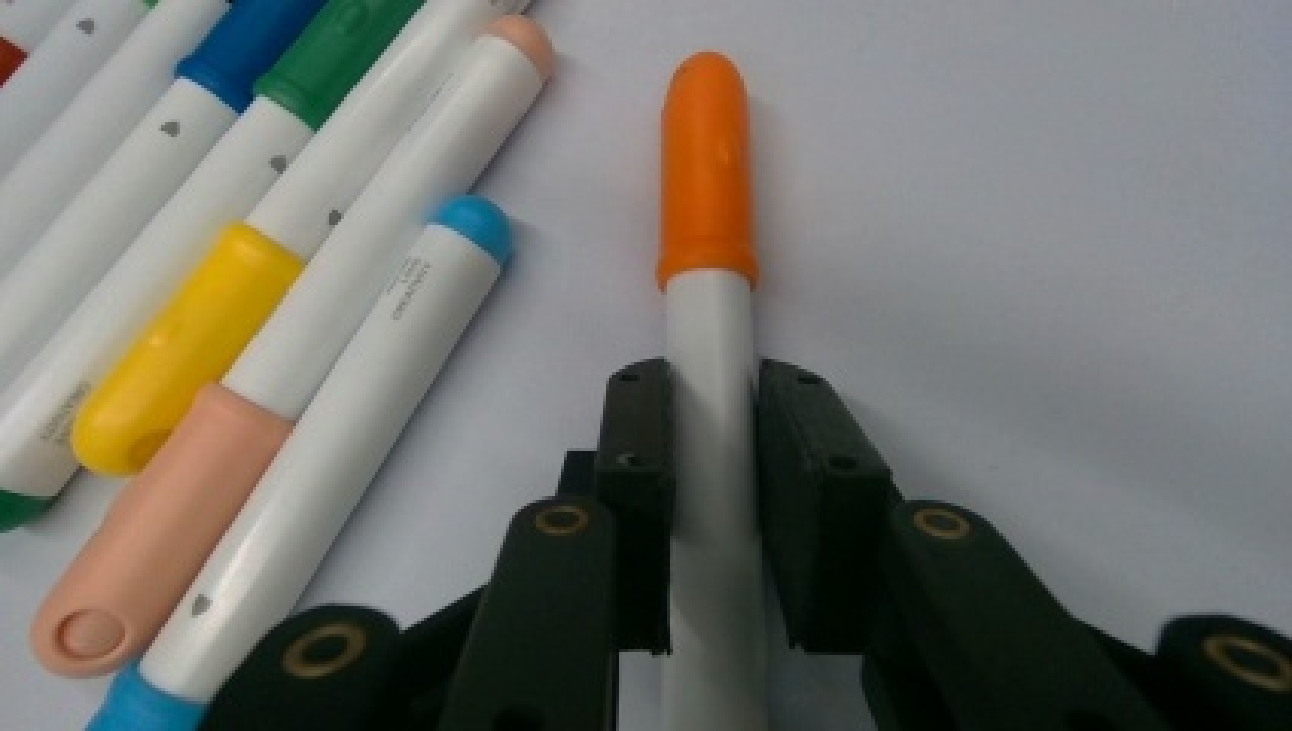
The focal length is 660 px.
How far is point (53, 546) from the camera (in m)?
0.118
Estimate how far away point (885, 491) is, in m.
0.069
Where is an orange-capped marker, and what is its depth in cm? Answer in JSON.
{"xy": [714, 668], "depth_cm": 8.0}
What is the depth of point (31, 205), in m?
0.126
